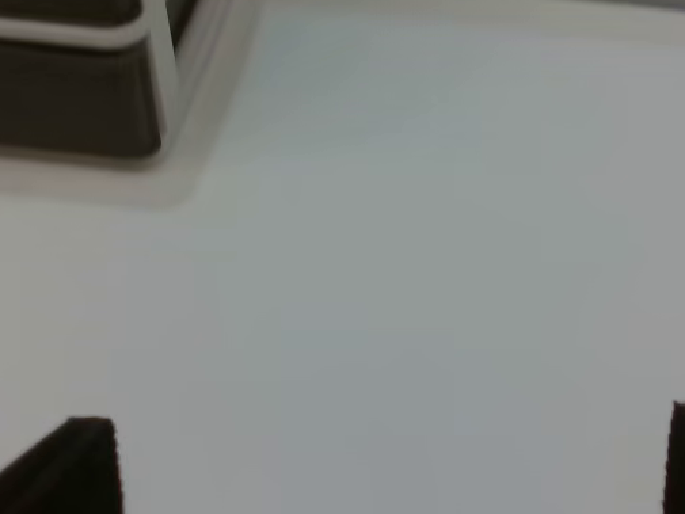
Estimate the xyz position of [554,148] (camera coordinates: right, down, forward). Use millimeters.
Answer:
(139, -71, 538)

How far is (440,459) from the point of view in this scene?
397 mm

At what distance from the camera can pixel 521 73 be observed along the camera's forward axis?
1.921 ft

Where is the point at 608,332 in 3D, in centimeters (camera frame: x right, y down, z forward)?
(14.5, 4.1, 44.8)

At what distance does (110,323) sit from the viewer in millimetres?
430

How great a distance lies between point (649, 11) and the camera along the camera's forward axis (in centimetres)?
64.8

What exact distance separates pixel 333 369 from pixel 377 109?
20.3 centimetres

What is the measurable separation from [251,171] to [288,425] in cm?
17.1

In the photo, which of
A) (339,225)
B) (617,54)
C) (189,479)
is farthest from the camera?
(617,54)

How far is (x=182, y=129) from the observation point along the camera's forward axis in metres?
0.524

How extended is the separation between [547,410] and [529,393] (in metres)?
0.012

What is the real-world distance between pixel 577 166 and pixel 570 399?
0.173 m

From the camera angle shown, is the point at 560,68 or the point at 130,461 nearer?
the point at 130,461

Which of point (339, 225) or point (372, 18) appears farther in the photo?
point (372, 18)

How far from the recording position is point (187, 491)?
14.93 inches

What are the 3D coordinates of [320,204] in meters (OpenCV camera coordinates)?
(-0.013, -0.032, 0.492)

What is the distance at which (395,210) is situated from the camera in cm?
49.2

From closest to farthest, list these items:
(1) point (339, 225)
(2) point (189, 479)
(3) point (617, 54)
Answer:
(2) point (189, 479)
(1) point (339, 225)
(3) point (617, 54)

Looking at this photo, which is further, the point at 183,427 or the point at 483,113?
the point at 483,113

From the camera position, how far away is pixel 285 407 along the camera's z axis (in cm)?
40.8

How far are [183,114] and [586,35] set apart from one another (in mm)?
310

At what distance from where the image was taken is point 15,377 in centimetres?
40.7
